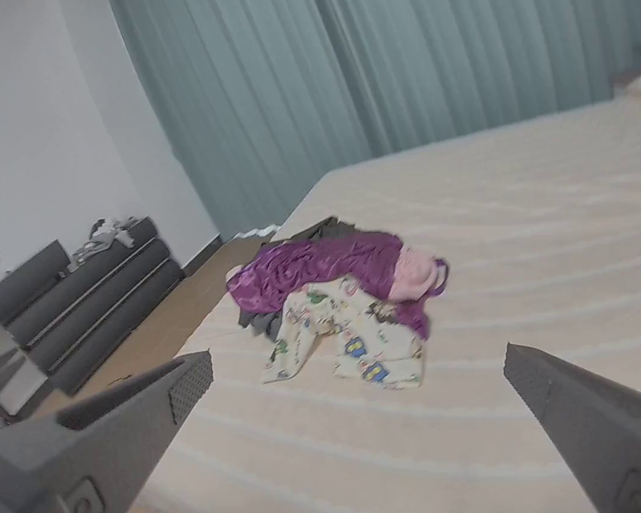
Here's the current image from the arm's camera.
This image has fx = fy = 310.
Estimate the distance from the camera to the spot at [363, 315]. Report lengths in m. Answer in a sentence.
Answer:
It's 0.53 metres away.
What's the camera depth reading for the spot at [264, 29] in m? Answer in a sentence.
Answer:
It's about 1.52 metres away.
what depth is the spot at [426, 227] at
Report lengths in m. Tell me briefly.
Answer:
Depth: 0.75 metres.
